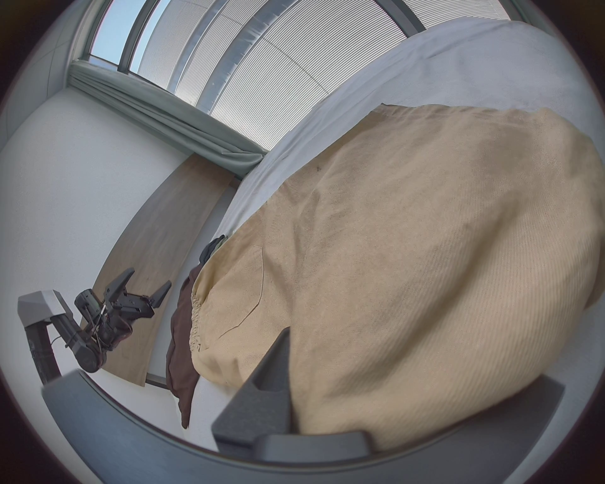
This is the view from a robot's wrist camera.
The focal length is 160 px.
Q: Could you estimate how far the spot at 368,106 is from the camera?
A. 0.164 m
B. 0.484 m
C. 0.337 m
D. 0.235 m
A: D
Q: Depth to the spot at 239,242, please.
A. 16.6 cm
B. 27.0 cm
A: B
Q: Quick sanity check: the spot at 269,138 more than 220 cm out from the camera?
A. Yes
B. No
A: B
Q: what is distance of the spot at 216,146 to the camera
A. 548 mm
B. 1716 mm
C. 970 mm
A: C
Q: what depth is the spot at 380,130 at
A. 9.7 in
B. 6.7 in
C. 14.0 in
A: B
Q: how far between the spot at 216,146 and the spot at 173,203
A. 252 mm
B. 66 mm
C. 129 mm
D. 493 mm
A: D
